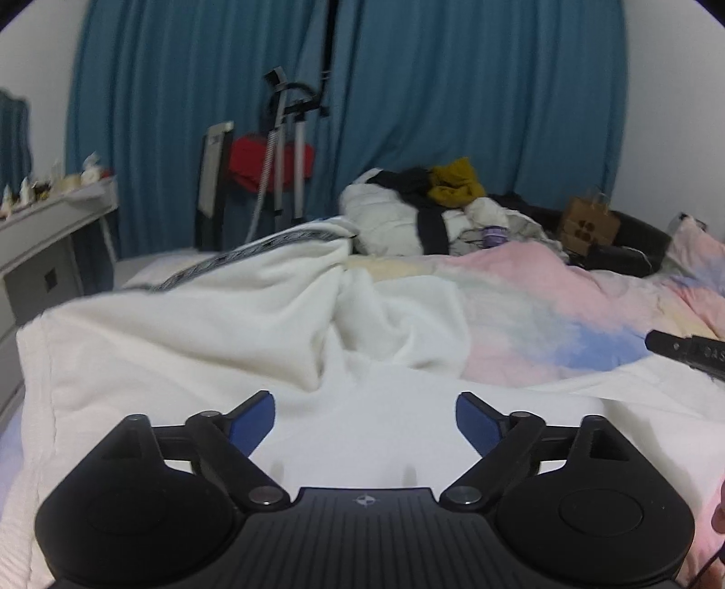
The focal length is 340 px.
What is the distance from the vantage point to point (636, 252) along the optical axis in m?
1.096

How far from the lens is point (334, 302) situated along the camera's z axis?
38.5 centimetres

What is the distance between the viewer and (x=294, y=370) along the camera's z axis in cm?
31.5

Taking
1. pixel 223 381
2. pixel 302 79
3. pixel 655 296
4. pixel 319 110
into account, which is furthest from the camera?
pixel 302 79

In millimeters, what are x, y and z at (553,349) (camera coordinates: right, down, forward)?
(279, 51, 462)

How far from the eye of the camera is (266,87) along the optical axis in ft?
4.063

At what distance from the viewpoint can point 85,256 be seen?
136.7cm

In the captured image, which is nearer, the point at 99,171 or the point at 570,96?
the point at 99,171

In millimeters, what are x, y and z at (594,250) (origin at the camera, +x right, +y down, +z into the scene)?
(890, -260, 1112)

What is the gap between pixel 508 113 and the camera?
4.736ft

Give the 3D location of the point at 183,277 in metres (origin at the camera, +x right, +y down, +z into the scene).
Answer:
(-0.225, -0.047, 0.366)

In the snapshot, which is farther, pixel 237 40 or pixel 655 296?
pixel 237 40

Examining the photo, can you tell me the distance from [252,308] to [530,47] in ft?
6.477

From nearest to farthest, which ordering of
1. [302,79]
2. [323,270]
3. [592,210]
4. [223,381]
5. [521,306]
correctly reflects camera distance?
[223,381] → [323,270] → [521,306] → [302,79] → [592,210]

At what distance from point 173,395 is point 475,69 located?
71.22 inches

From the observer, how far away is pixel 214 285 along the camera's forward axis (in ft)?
1.213

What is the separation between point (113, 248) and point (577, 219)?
244.5cm

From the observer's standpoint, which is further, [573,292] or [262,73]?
[262,73]

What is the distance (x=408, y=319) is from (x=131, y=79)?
182.8 centimetres

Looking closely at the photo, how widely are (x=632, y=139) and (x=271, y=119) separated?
2094 mm

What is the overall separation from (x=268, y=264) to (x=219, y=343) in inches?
4.21

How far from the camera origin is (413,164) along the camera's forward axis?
153.1 centimetres

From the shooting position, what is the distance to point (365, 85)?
1.299 m
